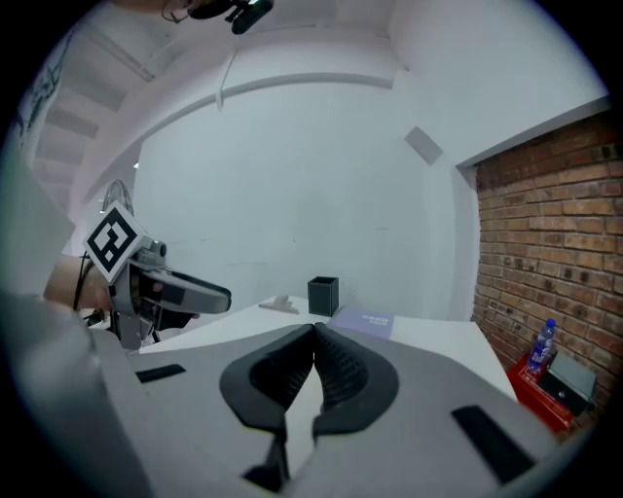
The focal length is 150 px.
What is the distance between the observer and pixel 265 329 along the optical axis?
1.477 ft

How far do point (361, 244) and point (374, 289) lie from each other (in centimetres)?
28.7

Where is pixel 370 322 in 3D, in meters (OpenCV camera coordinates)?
(0.186, 0.243, 0.436)

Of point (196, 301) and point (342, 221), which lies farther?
point (342, 221)

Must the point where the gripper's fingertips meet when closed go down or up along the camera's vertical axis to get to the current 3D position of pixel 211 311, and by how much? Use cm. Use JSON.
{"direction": "down", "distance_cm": 2.1}

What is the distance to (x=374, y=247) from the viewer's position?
0.827 m

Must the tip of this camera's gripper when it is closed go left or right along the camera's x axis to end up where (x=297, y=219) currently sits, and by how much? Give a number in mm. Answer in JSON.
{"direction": "left", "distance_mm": 86}

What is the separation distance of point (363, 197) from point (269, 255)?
2.133 ft

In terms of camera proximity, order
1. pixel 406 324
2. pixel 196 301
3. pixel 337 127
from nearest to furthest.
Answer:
pixel 196 301
pixel 406 324
pixel 337 127

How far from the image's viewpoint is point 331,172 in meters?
0.807

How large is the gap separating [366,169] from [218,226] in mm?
990

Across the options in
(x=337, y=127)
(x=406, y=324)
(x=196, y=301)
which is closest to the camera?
(x=196, y=301)

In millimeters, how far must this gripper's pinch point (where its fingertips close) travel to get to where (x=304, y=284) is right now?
764

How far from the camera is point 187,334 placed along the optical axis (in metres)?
0.369

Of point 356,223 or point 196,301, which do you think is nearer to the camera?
point 196,301

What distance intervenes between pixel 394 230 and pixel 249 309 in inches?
34.87

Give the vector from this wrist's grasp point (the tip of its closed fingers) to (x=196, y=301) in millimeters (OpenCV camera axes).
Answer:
(-124, 6, 27)

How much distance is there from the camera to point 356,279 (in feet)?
2.760

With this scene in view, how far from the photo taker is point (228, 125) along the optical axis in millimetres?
798

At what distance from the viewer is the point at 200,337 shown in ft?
1.217

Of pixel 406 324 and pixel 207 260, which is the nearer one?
pixel 406 324

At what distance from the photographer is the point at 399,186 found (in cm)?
80.0

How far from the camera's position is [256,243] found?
2.779ft

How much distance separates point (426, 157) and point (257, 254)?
4.193 ft

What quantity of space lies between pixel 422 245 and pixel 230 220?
1233 mm

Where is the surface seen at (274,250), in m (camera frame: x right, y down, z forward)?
(-0.226, 0.012, 0.846)

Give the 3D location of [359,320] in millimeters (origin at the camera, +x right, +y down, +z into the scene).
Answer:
(155, 244, 456)
